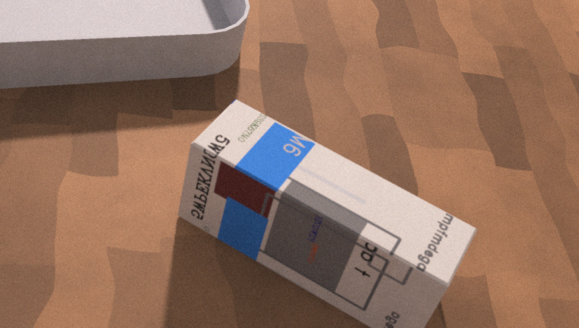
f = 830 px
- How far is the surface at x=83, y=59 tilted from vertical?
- 0°.
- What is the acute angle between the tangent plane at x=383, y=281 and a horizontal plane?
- 90°.
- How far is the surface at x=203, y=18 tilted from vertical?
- 90°.
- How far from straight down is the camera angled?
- 46°.
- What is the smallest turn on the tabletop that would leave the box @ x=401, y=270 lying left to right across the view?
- 28°.
